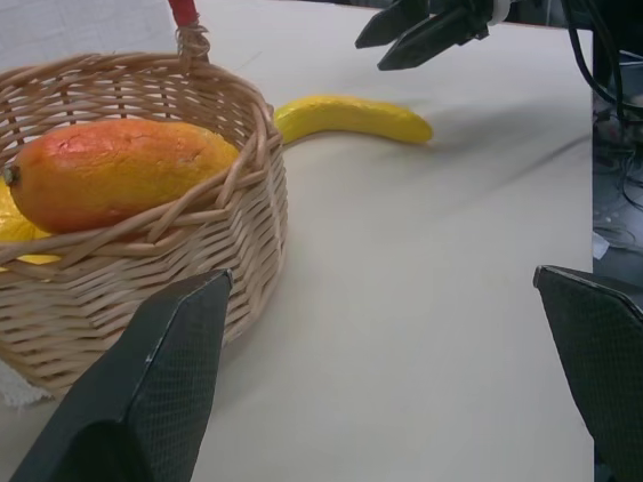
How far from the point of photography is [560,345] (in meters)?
0.091

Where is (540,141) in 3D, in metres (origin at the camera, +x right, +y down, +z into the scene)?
(0.200, -0.091, 0.407)

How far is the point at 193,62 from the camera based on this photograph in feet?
0.934

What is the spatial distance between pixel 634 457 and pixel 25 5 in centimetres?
55.8

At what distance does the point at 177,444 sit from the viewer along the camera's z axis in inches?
2.68

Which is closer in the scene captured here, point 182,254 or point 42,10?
point 182,254

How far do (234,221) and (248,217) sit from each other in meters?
0.011

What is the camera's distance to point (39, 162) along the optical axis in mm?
162

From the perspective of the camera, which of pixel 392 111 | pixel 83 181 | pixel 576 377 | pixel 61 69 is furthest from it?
pixel 392 111

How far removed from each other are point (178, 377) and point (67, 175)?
12.4 centimetres

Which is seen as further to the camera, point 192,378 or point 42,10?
point 42,10

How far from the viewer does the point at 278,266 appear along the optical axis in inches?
9.35

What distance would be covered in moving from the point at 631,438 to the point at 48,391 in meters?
0.231

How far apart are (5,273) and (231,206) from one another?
8.5cm

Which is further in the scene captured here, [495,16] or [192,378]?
[495,16]

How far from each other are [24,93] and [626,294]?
31.3 centimetres

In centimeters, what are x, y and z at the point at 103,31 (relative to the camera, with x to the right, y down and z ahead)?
(-23.5, -22.6, 49.2)

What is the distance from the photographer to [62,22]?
1.517ft

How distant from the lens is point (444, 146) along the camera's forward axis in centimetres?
40.2

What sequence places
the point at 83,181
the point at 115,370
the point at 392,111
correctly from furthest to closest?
the point at 392,111 > the point at 83,181 > the point at 115,370

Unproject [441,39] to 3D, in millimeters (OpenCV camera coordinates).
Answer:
(100, -168, 375)

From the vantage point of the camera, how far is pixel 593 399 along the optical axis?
7.8 cm

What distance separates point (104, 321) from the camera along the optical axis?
182 mm
